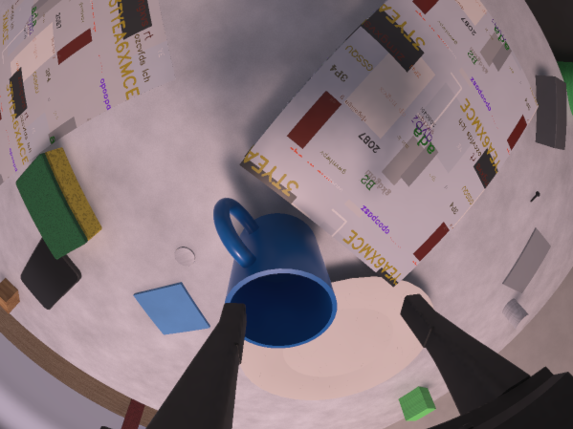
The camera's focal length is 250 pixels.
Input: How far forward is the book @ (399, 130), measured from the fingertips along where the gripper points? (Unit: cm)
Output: The book @ (399, 130): 6.4 centimeters.
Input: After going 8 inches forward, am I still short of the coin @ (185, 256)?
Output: no
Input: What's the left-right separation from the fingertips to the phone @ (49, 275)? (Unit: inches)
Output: From here, 12.0 inches to the left.
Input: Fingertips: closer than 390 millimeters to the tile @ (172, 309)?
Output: yes
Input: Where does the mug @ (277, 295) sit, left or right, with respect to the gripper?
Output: Hmm, left.
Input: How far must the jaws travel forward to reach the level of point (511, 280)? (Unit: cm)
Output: That'd be 12.3 centimeters.
